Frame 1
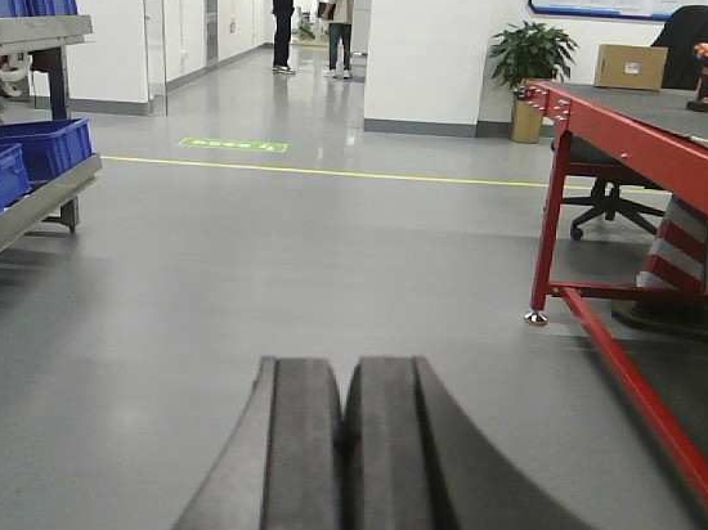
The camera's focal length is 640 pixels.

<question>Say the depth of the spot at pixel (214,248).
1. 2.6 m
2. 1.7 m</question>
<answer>1.</answer>
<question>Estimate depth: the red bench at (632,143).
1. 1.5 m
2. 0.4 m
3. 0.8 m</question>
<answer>1.</answer>
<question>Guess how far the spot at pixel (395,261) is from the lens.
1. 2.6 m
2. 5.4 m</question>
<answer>1.</answer>
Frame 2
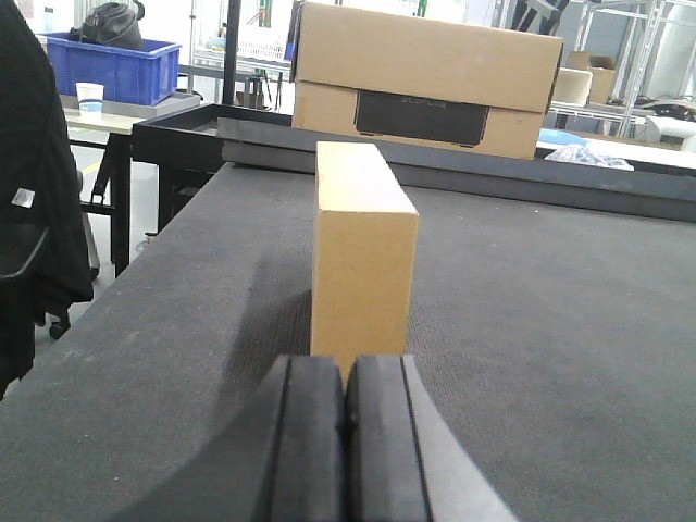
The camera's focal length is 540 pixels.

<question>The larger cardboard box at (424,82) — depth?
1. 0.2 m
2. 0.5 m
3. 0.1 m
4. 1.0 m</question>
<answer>4.</answer>
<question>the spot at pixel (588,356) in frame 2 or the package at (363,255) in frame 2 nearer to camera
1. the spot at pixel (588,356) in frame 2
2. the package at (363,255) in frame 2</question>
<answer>2.</answer>
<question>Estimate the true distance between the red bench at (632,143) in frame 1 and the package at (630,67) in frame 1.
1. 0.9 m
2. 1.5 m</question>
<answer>1.</answer>
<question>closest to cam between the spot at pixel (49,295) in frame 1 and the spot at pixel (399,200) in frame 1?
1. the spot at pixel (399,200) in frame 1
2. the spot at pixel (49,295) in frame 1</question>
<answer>2.</answer>
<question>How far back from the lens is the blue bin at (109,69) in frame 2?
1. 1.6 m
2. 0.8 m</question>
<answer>1.</answer>
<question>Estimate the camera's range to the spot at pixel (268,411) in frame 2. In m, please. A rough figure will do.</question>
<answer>0.1 m</answer>
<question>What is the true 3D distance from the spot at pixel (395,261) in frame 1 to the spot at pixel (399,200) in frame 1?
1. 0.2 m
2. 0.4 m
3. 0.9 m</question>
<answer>3.</answer>
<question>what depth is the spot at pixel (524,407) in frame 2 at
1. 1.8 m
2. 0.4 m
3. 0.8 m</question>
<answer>2.</answer>
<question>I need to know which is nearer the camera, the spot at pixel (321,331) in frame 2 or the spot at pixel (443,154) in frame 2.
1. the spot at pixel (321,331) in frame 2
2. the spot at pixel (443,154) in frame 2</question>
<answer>1.</answer>
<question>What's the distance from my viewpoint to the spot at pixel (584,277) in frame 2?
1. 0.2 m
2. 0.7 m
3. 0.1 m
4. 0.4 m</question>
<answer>2.</answer>
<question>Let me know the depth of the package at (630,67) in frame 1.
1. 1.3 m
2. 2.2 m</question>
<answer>2.</answer>
